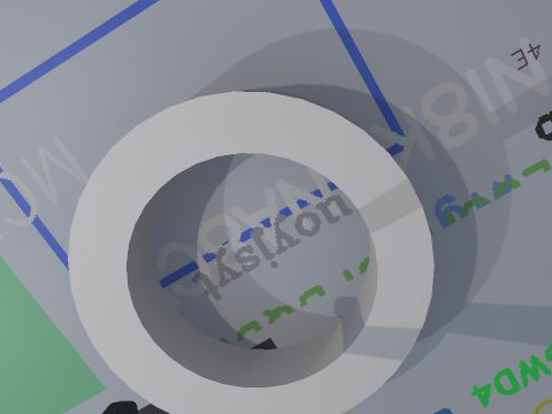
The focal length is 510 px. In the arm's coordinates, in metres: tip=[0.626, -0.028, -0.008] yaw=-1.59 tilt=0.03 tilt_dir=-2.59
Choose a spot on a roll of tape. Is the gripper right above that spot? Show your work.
Roll of tape: pixel (198, 359)
Going straight down, the gripper lands at: (348, 289)
Offset right in the picture ≈ -0.052 m
Offset up in the picture ≈ -0.018 m
Picture right, in the arm's axes = (cos(yaw), sin(yaw)) = (cos(-1.59), sin(-1.59)) = (-0.019, -1.000)
Picture up, in the arm's axes = (-sin(yaw), cos(yaw)) = (1.000, -0.019)
Move = offset right × picture right + offset up × picture up = -0.052 × (-0.019, -1.000) + (-0.018) × (1.000, -0.019) = (-0.017, 0.052) m
Target = tip + move = (0.626, -0.028) + (-0.017, 0.052) = (0.609, 0.024) m
Length of the move = √((-0.017)² + 0.052²) = 0.055 m
Lined up (within 0.02 m)? 0.055 ≥ 0.02, so no
